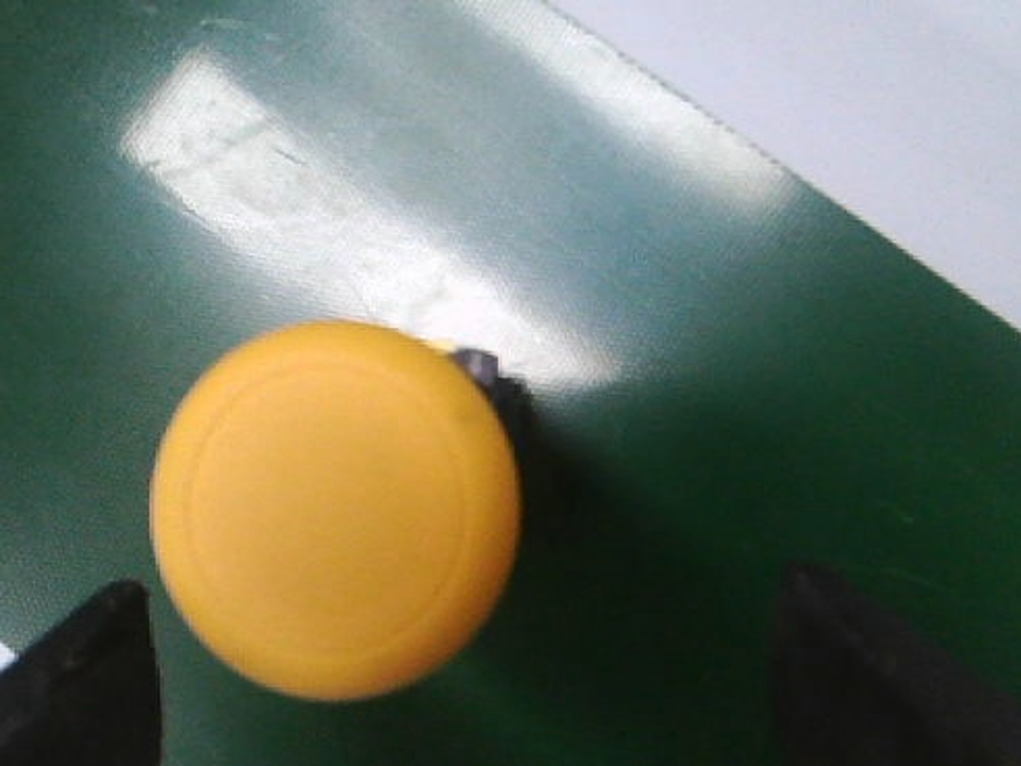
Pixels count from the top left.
[INFO] gripper opening for the yellow button: 4.0 centimeters
[INFO] the yellow button z distance from camera: 10.5 centimeters
